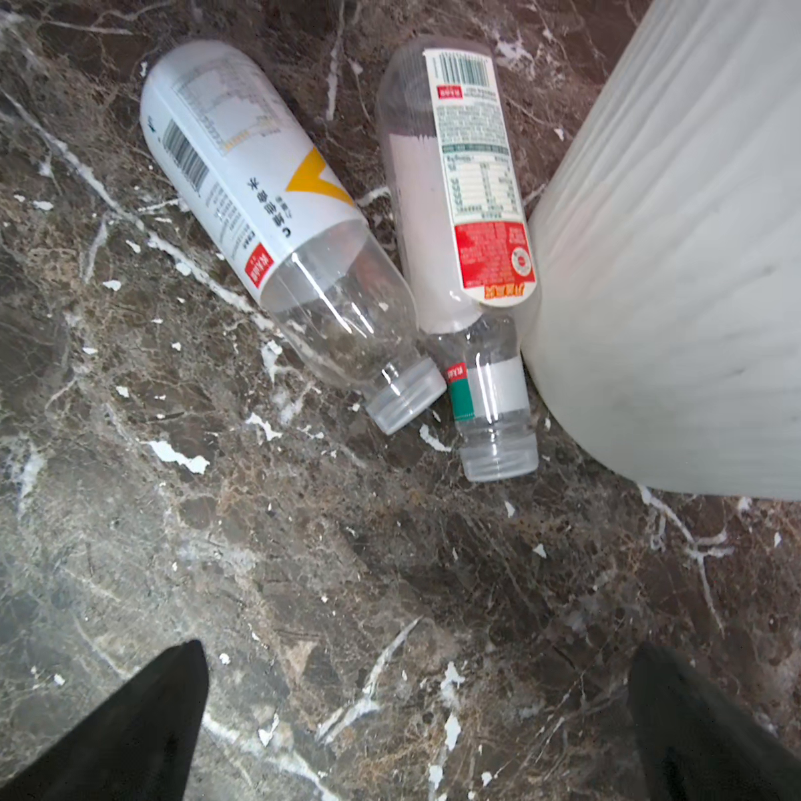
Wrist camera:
Increasing the gripper's distance from the orange chevron requires a lateral move to the right.
As seen in the photo, from the gripper the bottle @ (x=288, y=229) is off to the left.
